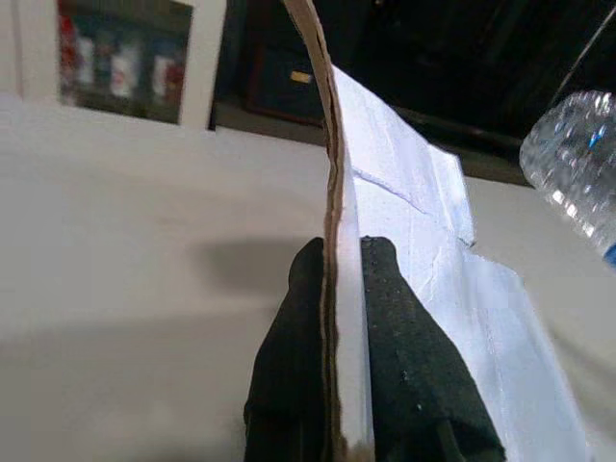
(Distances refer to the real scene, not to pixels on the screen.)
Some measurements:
distance from the point at 211,126 to the point at 234,298 is roughly thirty inches
Of the point at 303,348 and the point at 211,126, the camera is closer to the point at 303,348.
Between the point at 579,214 and the point at 431,221, the greater distance from the camera belongs to the point at 579,214.
Taking depth into account, the point at 177,202 and the point at 303,348 are ten inches apart.
Between the point at 234,298 and the point at 177,202, the nearer to the camera turns out to be the point at 234,298.
The camera depth at the point at 270,94 is thirty-five inches.
